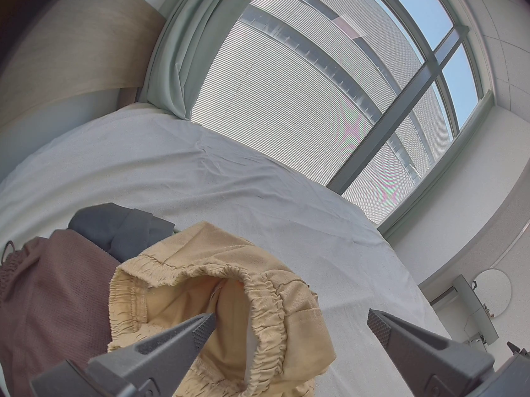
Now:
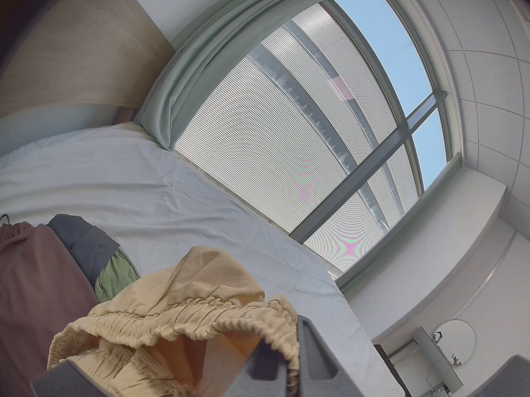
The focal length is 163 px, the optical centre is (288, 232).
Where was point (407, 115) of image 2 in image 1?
[433, 48]
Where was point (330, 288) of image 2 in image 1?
[378, 238]
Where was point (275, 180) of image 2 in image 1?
[306, 130]
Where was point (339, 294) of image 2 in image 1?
[385, 243]
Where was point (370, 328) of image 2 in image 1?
[416, 275]
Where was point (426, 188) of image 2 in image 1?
[461, 128]
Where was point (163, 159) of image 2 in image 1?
[184, 128]
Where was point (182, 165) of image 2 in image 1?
[205, 131]
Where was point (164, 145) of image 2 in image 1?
[180, 115]
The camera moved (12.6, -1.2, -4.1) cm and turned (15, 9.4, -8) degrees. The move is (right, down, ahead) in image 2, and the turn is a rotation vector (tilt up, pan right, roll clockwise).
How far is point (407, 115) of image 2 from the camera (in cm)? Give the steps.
In image 1: (433, 48)
Lens distortion: too large to triangulate
Depth by eye ~ 127.5 cm
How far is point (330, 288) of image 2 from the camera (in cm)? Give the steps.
In image 1: (378, 238)
Lens distortion: too large to triangulate
Depth by eye ~ 121.6 cm
